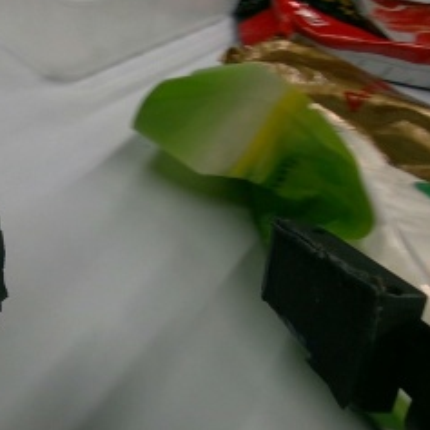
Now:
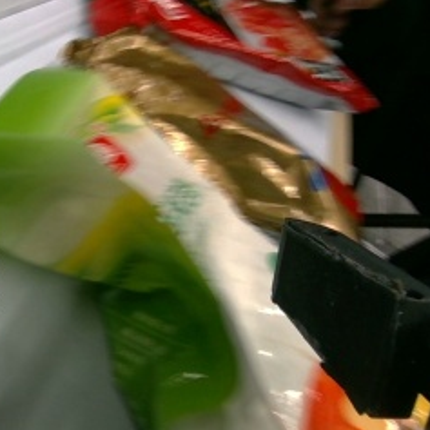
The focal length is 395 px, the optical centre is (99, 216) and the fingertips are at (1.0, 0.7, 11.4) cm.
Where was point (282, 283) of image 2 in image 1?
[393, 158]
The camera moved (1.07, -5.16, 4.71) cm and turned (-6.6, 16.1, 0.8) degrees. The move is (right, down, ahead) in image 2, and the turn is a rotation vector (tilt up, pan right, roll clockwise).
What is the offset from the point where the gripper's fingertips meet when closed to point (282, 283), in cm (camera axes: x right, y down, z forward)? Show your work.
Same point in image 1: (393, 158)
Lens distortion: small
Corrected for the turn = (393, 158) rotated by (6.6, -16.1, -0.8) degrees = (250, 119)
Disparity in y = 119 - 283 = -164 px
Pixels from centre = 119 - 216 = -97 px
Depth = (focal length · move down - pixels from centre · move ahead) / disparity = (395 · (-5.16) - (-97) · 4.71) / (-164) = (-2038.2 - (-456.87)) / (-164) = -1581.33 / (-164) = 9.6 cm
Right of the camera = (x - centre x) · depth / focal length = (282 - 99) · 9.6 / 395 = 4.4 cm
Down from the camera = (y - centre y) · depth / focal length = (283 - 216) · 9.6 / 395 = 1.6 cm
From the fingertips = (right, down, depth) - fingertips = (4.4, 1.6, 9.6) - (1.0, 0.7, 11.4) = (3.4, 0.9, -1.8) cm
If I closed now, would that point be between the fingertips? maybe
